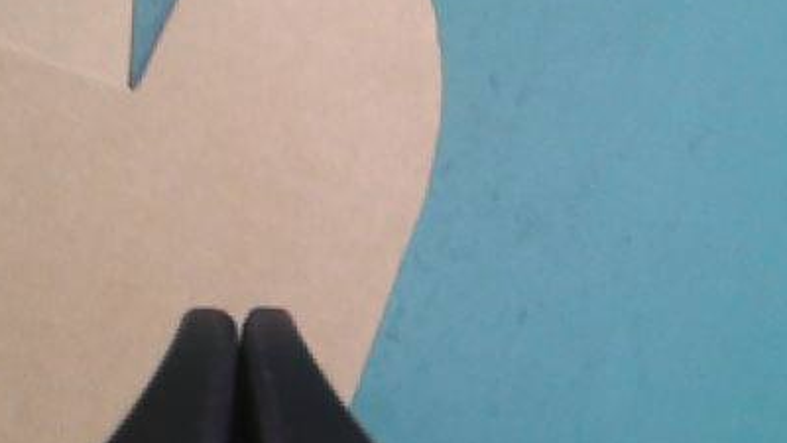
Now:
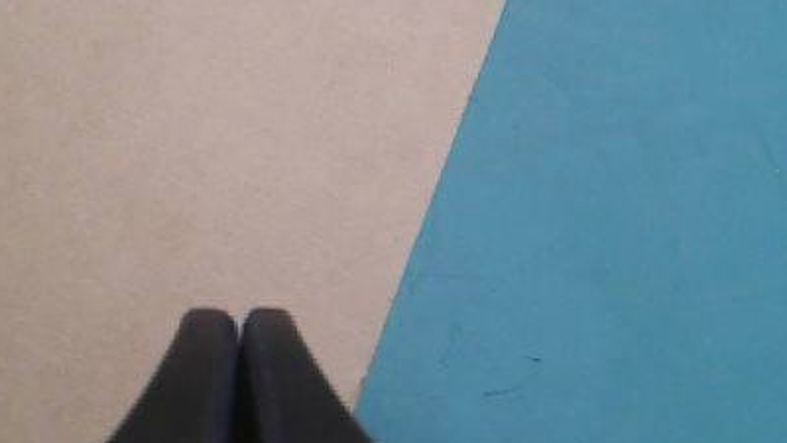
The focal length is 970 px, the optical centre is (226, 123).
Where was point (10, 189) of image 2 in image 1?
out of view
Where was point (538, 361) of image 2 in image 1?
out of view
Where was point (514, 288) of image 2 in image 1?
out of view
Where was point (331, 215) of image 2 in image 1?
out of view
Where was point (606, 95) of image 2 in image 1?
out of view
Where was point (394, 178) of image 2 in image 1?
out of view
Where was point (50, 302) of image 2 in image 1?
out of view
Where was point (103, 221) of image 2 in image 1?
out of view
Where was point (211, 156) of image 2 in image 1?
out of view
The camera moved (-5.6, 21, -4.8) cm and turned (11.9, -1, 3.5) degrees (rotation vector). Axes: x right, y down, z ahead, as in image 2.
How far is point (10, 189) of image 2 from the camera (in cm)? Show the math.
Match in image 1: out of view, so can't triangulate
Estimated depth ≈ 30.0 cm
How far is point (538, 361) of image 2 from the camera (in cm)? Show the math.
Match in image 1: out of view, so can't triangulate
Estimated depth ≈ 30.0 cm
